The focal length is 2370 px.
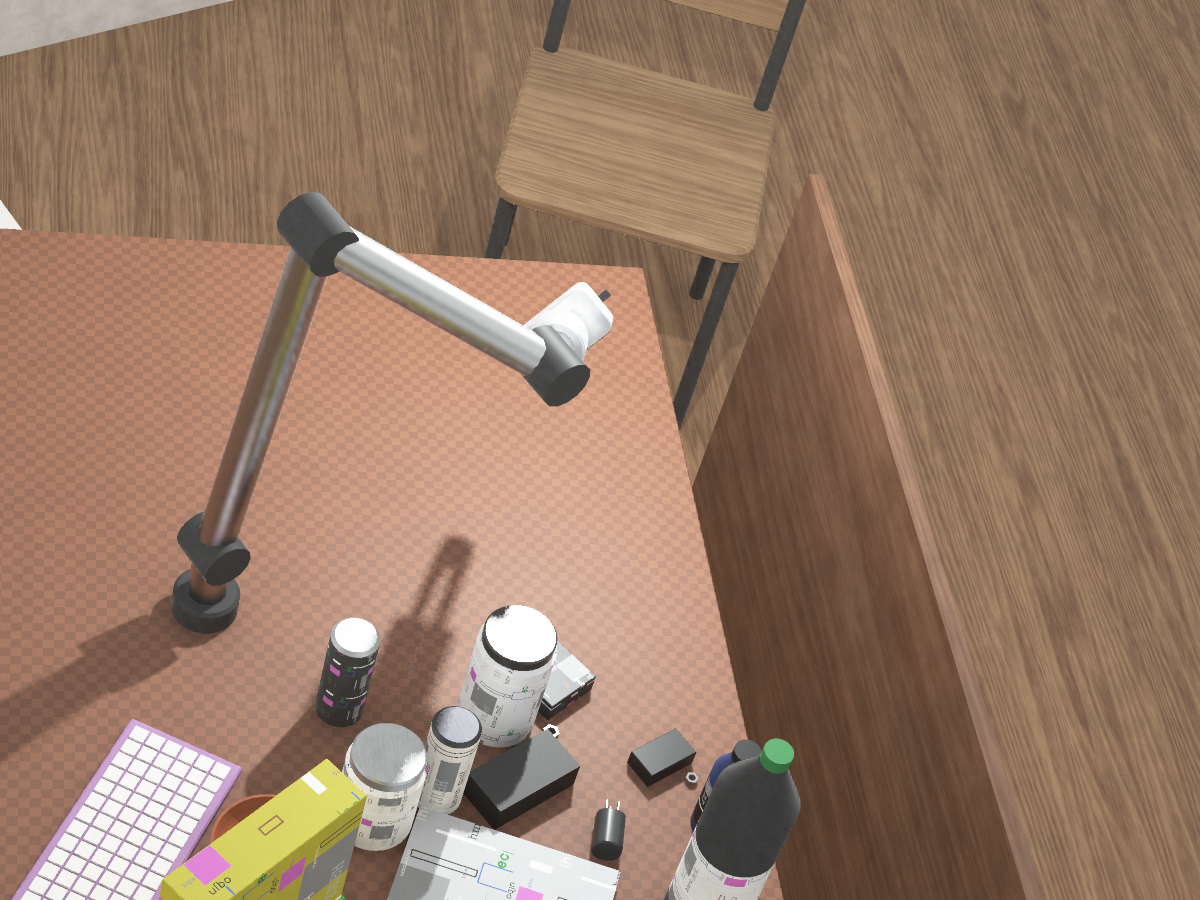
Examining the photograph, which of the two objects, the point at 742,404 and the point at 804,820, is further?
the point at 742,404

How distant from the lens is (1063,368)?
455.0 cm

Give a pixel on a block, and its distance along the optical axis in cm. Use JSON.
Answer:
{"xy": [521, 779], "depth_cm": 254.4}

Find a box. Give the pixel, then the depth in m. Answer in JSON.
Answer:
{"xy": [661, 757], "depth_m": 2.621}

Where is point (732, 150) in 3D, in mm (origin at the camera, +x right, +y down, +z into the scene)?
(225, -509, 4033)

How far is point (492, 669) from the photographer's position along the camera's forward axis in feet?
8.25

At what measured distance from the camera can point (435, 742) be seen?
244.5 centimetres

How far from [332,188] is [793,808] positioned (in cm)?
237.1

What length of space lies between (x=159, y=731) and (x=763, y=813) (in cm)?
65.8

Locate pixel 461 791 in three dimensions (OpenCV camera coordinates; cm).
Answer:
(-14.7, 36.1, 251.2)

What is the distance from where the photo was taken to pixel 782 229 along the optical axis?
464.6 cm

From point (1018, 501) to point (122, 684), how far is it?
2142mm

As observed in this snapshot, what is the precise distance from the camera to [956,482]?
4.27 metres

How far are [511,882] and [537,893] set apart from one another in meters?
0.03

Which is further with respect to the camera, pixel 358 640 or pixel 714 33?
pixel 714 33

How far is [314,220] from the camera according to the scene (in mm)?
2268

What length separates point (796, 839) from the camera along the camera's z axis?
3072 mm

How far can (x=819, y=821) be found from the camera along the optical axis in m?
2.99
